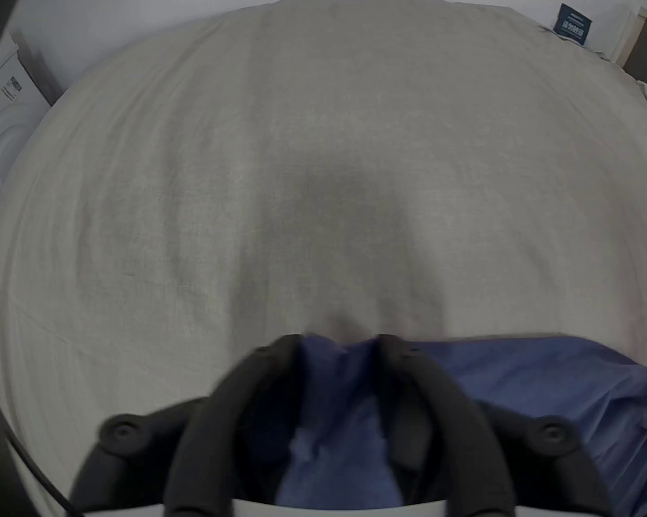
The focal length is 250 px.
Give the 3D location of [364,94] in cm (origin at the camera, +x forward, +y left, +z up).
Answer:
(16.9, -3.1, 13.1)

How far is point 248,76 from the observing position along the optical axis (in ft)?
0.642

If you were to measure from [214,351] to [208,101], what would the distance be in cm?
21.1

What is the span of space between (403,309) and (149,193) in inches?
7.43

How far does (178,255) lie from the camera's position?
0.136 m

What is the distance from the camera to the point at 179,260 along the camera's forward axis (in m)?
0.135

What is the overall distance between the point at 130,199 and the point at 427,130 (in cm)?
23.3

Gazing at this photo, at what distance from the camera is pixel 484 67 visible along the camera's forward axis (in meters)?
0.183

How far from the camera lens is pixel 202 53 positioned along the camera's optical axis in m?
0.243

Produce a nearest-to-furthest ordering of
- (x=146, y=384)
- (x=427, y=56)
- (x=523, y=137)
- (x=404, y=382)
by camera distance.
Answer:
(x=404, y=382) → (x=146, y=384) → (x=523, y=137) → (x=427, y=56)

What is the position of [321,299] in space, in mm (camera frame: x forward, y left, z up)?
(121, 1, -20)

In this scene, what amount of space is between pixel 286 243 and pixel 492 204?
127 millimetres

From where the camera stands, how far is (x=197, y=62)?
0.231m

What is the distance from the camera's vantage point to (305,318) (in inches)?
4.68

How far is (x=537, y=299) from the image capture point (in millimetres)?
108

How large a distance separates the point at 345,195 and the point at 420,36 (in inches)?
10.97

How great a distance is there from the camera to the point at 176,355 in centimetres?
11.8

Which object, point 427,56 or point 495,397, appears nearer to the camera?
point 495,397

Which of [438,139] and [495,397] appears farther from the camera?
[438,139]

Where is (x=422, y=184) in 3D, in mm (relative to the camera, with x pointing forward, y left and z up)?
(137, -59, 44)

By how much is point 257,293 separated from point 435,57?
0.940 ft

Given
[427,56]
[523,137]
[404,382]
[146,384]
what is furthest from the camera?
[427,56]
